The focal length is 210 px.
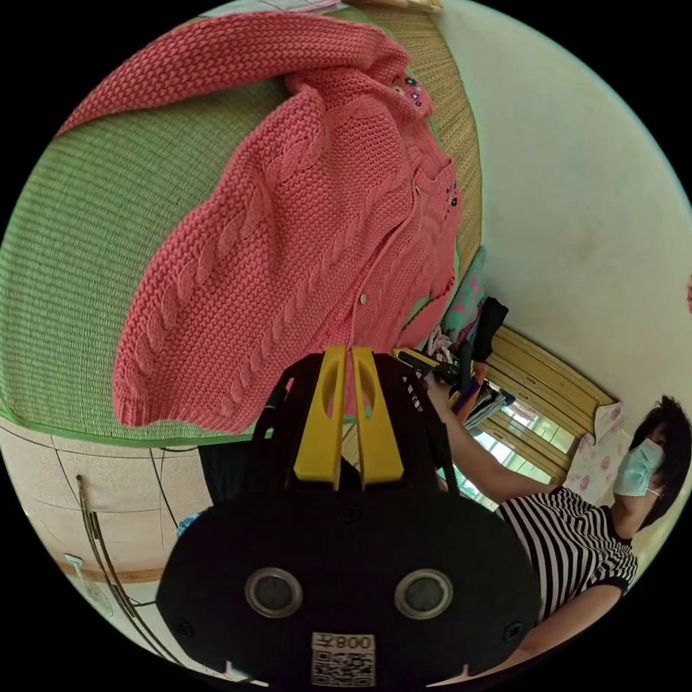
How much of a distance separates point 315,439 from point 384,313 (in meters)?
0.32

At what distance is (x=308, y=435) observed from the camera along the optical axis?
72 millimetres

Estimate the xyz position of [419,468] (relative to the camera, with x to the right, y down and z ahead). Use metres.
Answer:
(0.025, 0.041, 0.060)

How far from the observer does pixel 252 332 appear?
195mm

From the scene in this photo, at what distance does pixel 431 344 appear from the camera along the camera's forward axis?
0.69 meters

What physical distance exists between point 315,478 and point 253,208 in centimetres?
18.6

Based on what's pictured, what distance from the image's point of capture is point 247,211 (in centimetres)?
13.7

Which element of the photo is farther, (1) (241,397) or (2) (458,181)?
(2) (458,181)

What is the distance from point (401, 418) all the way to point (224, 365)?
17.8cm

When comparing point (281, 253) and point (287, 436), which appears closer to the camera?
point (287, 436)

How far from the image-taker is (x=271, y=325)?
0.21 m

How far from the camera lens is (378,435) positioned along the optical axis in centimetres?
7.2

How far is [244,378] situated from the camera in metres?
0.21

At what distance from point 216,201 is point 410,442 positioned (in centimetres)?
19.4

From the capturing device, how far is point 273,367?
235mm

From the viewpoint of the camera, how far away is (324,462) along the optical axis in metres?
0.06

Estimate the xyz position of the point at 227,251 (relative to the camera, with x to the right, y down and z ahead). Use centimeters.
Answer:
(-9.6, -7.7, 14.4)

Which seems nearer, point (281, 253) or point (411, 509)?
point (411, 509)

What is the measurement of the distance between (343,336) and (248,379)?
15.1 cm

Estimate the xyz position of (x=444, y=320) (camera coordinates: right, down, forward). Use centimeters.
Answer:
(35.9, -9.5, 70.8)

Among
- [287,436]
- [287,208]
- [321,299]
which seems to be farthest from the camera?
[321,299]

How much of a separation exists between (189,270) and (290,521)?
172mm

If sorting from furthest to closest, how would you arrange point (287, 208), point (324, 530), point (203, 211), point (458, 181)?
1. point (458, 181)
2. point (287, 208)
3. point (203, 211)
4. point (324, 530)
